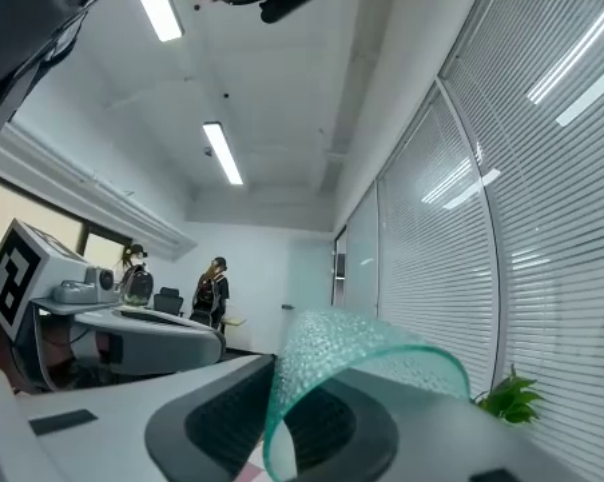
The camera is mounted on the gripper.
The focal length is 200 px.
What distance is there between the point at (352, 200) and the point at (249, 134)?
[A] 2.66 metres
[B] 1.28 metres
[C] 1.85 metres
[D] 0.89 metres
C
Is the point at (341, 99) less than 1.7 metres away from where the picture was taken?
[A] No
[B] Yes
A
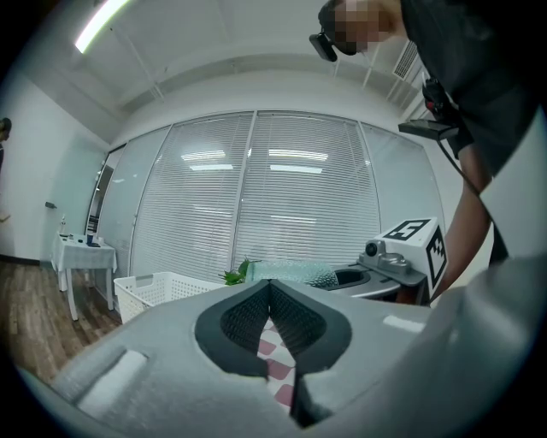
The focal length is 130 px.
What distance is there between the point at (302, 242) and the point at (268, 98)?
[A] 2.60 metres
[B] 1.61 metres
B
Is the point at (169, 168) less than 0.4 metres away from where the picture was taken?
[A] Yes
[B] No
B
